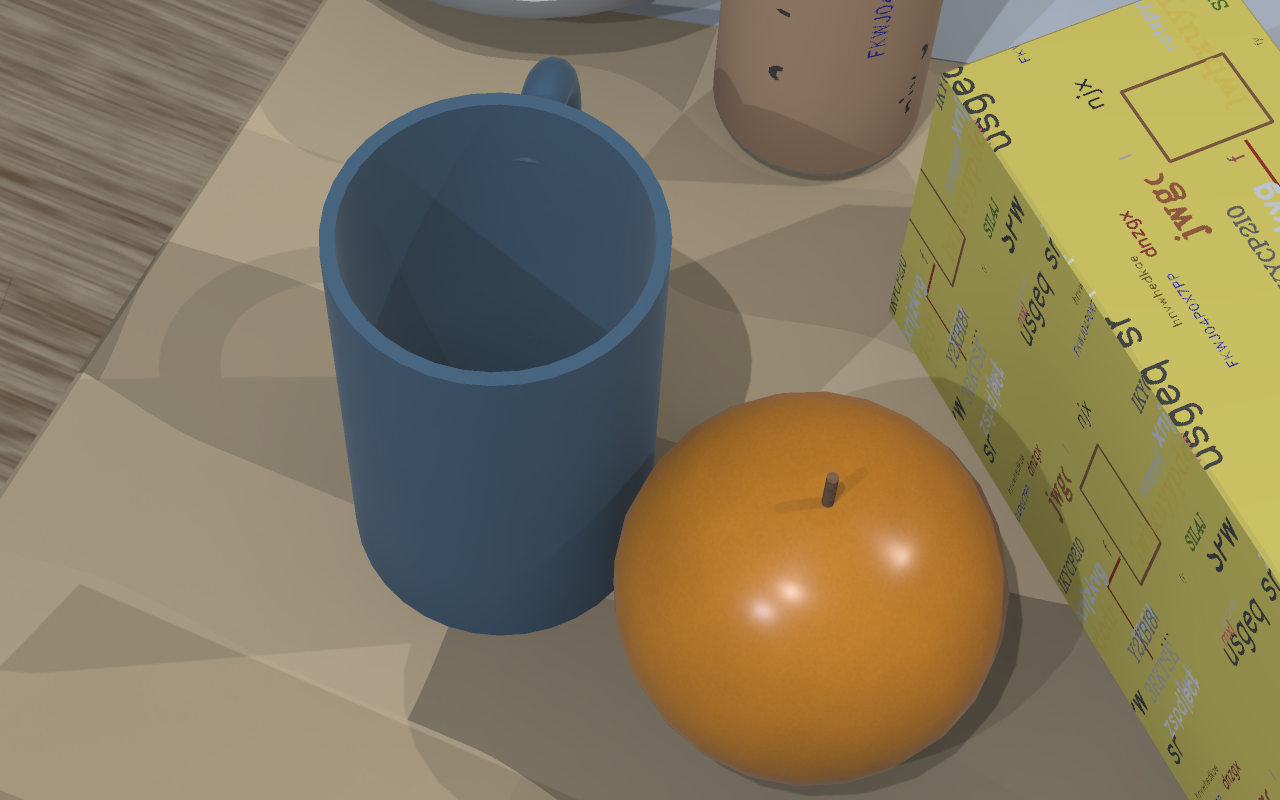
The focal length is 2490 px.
The real-world distance between the mug seen at <497, 287> and pixel <559, 750> is approximately 4 in.
From the lens, pixel <429, 424> is about 19 in away.
Pixel <739, 87> has a depth from the camera of 24 in.
The segment joining pixel <429, 424> and pixel <861, 634> has a length of 4 in.
The mug seen at <497, 287> lies at roughly 22 in from the camera.
